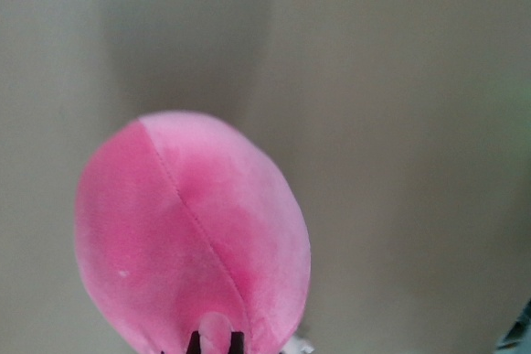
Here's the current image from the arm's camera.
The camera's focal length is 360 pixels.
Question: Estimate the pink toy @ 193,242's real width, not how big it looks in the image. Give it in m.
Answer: 0.11 m

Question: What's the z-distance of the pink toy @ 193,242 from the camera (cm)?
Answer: 16 cm

